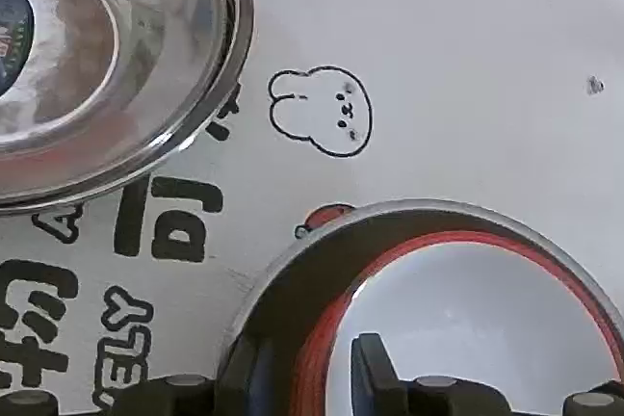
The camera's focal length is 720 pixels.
Operator: Determine which object is narrower in real life: the steel plate at pixel (8, 40) or the printed bunny.
Robot: printed bunny
Operator: As the image shows it, is the bowls at pixel (484, 316) left or right of the steel plate at pixel (8, 40)?
Robot: right
Operator: Using the printed bunny as the baseline, is the bowls at pixel (484, 316) closer to the camera or farther from it?
Robot: closer
Operator: Which way across the photo must the steel plate at pixel (8, 40) be dragged so that it reaches the printed bunny? Answer right or left.
Robot: right
Operator: Vertically in the image, from the steel plate at pixel (8, 40) to the bowls at pixel (484, 316): up or down?
Robot: down
Operator: Vertical direction only, in the image: which way is the bowls at pixel (484, 316) from the printed bunny, up or down?
Robot: down
